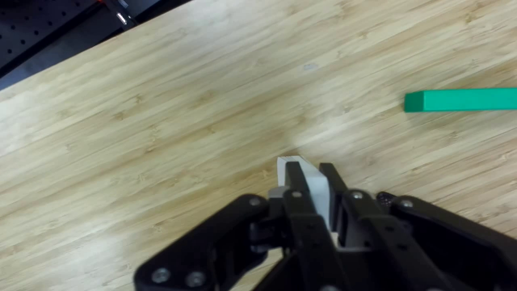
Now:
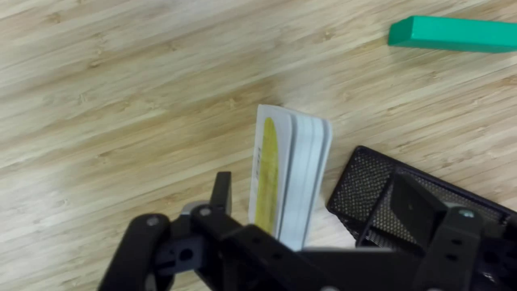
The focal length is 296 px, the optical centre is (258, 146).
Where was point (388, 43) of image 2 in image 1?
[405, 110]
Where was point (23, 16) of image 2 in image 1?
[96, 117]
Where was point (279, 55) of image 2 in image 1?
[303, 129]
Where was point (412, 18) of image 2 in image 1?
[422, 93]
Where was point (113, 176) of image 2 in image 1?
[166, 242]
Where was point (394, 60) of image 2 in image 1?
[412, 125]
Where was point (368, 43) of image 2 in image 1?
[385, 111]
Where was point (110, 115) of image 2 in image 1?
[163, 190]
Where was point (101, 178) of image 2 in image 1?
[157, 244]
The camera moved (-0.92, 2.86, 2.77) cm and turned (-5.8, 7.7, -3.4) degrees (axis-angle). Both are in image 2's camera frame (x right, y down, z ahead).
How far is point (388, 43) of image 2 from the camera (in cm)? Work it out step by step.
Match in image 1: (405, 110)
Lens distortion: small
Corrected for the turn = (405, 110) rotated by (5.8, -7.7, 3.4) degrees = (363, 89)
Parallax in y = 89 − 43 = 46 px
Pixels from centre = 89 − 146 = -57 px
Depth = (focal length × move down − pixels from centre × move ahead) ÷ parallax = (296 × 2.86 − (-57) × 2.77) ÷ 46 = (846.56 − (-157.89)) ÷ 46 = 1004.45 ÷ 46 = 21.8 cm
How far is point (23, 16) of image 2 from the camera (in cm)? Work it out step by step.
Match in image 1: (96, 117)
Lens distortion: small
Corrected for the turn = (96, 117) rotated by (5.8, -7.7, 3.4) degrees = (39, 70)
Parallax in y = 70 − 16 = 54 px
Pixels from centre = 70 − 146 = -76 px
Depth = (focal length × move down − pixels from centre × move ahead) ÷ parallax = (296 × 2.86 − (-76) × 2.77) ÷ 54 = (846.56 − (-210.52)) ÷ 54 = 1057.08 ÷ 54 = 19.6 cm
